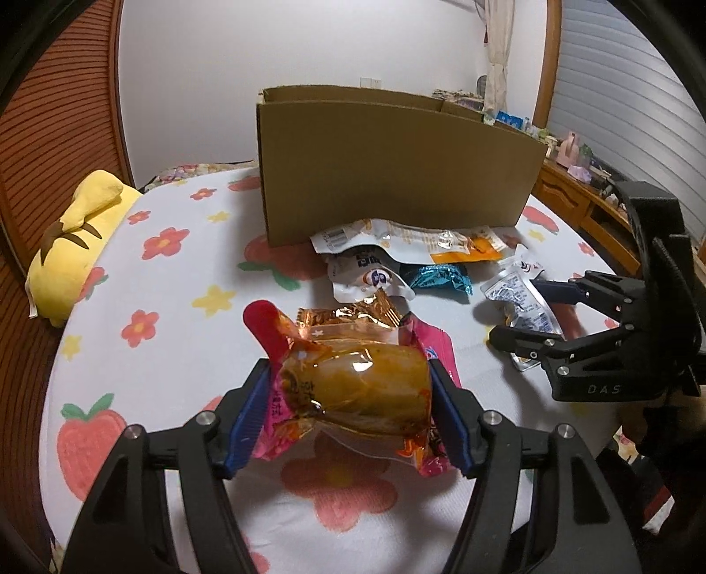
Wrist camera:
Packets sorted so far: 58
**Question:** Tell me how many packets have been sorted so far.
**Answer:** 58 packets

**Question:** Could you estimate how far the box near column 397, row 172 is from the camera in centimetres?
**Answer:** Roughly 20.3 centimetres from the viewpoint.

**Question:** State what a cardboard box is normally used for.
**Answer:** Storing or carrying things

**Question:** the snack packets near column 353, row 389 or the spot at pixel column 202, row 379 nearer to camera
**Answer:** The snack packets near column 353, row 389.

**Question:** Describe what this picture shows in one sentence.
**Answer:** A black gripper holds a wrapped snack over a table with a flower and strawberry patterned cloth, while another gripper reaches towards more packets in front of a cardboard box.

**Question:** Which object, the spot at pixel column 178, row 142 or the spot at pixel column 329, row 505, has more distance to the camera?
**Answer:** The spot at pixel column 178, row 142 is deeper.

